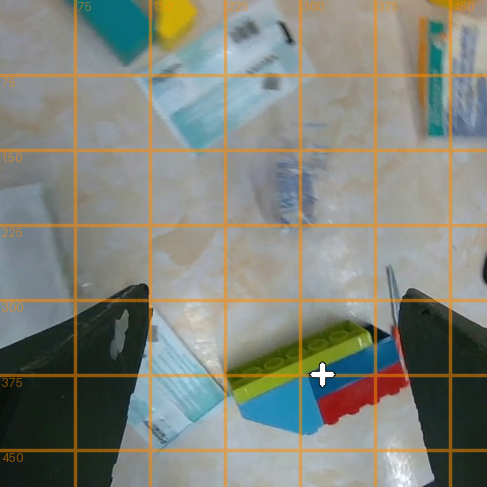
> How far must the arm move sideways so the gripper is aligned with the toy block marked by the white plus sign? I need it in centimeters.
Roughly 3.3 cm to the right.
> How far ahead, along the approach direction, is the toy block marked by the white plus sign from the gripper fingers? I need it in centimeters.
About 3.5 cm.
